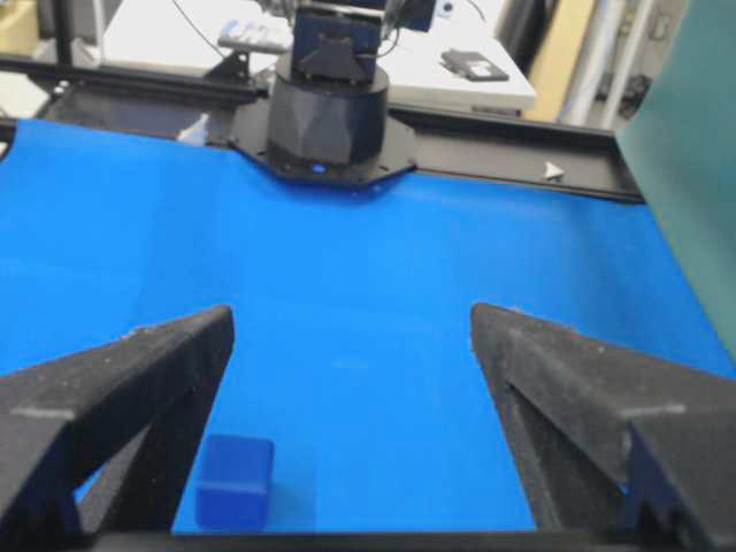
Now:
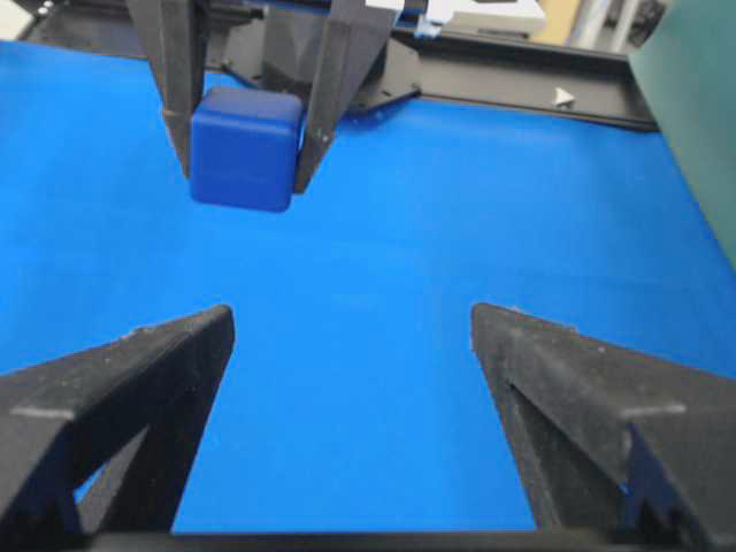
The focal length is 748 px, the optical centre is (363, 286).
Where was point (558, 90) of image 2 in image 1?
[548, 164]
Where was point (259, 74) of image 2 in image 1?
[263, 150]
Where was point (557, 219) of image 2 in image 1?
[549, 287]
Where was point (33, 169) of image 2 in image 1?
[47, 239]
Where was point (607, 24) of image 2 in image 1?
[598, 98]
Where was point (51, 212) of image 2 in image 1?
[63, 280]
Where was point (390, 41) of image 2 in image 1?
[387, 119]
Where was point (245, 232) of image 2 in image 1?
[249, 300]
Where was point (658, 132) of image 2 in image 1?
[644, 205]
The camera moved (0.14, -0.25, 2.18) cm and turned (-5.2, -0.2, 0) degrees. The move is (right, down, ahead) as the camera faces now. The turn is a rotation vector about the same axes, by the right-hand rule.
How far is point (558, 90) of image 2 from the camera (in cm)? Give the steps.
Same point in image 1: (548, 164)
Lens distortion: small
With the camera's turn undone = (548, 164) rotated by (5.2, 0.2, 0) degrees = (554, 93)
Shift in x = 554 - 558 = -4 px, too small to triangulate
Estimated depth ~ 81.6 cm
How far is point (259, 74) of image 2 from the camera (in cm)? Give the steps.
Same point in image 1: (263, 150)
Lens distortion: small
With the camera's turn undone = (263, 150) rotated by (5.2, 0.2, 0) degrees = (264, 79)
Shift in x = 264 - 259 = 5 px, too small to triangulate
Estimated depth ~ 72.5 cm
